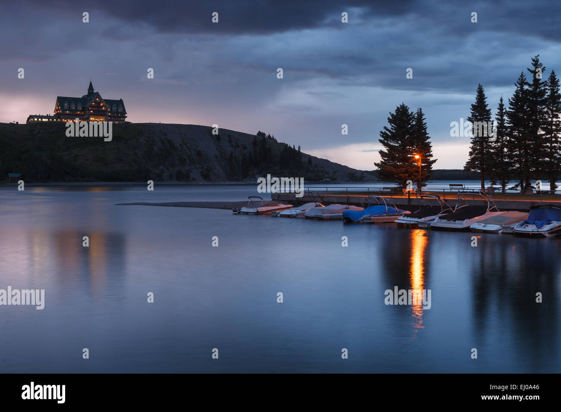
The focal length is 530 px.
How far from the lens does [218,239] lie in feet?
137

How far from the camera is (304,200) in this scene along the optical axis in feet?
255

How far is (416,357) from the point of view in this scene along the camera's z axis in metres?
12.8

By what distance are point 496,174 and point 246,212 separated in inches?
1508

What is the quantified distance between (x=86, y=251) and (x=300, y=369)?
26.8 metres

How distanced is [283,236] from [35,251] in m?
18.9

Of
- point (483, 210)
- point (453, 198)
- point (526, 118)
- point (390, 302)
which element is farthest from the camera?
point (526, 118)

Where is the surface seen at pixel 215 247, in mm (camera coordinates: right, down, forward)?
(-4564, 2896, 37250)

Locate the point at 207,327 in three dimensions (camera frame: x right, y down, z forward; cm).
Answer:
(-216, 360, 1563)

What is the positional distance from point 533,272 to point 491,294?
602 cm

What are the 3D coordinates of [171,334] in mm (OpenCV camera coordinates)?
(-3066, 3612, 14914)

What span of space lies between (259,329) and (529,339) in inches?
289

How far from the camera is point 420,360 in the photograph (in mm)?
12492

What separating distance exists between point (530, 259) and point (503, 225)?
14278 millimetres

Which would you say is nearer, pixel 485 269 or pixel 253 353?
pixel 253 353

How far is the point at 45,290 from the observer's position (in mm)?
21641

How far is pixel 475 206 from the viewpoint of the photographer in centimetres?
4797

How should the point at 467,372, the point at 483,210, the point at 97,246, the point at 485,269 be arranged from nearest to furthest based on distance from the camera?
the point at 467,372 → the point at 485,269 → the point at 97,246 → the point at 483,210

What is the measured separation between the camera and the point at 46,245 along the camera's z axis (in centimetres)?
3869

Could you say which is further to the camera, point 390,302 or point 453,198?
point 453,198

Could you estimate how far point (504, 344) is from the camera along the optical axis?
1371 centimetres

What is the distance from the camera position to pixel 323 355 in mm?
12844

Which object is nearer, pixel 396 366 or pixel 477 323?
pixel 396 366
